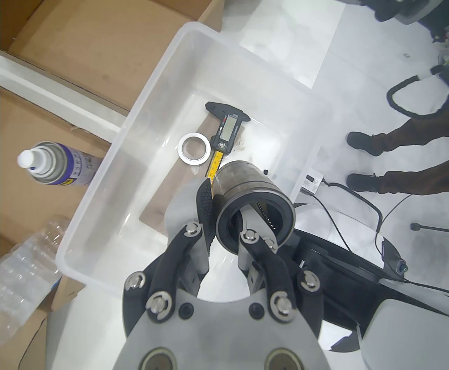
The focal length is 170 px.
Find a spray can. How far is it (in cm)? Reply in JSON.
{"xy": [52, 163], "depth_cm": 15.0}
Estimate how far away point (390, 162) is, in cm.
108.4
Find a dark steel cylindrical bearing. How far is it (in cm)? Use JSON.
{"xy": [239, 184], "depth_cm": 11.7}
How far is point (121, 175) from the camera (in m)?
0.191
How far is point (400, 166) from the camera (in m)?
1.090
